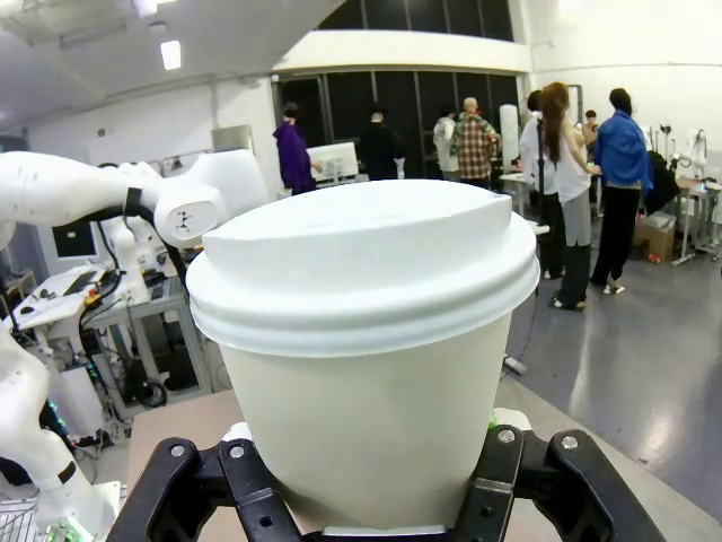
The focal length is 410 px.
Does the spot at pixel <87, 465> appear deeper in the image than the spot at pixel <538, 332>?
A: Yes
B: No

B

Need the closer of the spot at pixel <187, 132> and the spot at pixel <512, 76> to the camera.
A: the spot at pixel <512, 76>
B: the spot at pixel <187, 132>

B

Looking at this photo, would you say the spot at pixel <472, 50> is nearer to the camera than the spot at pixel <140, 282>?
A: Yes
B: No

B

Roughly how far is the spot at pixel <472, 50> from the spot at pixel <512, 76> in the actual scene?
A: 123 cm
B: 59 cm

A

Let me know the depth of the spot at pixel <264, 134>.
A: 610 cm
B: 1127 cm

A

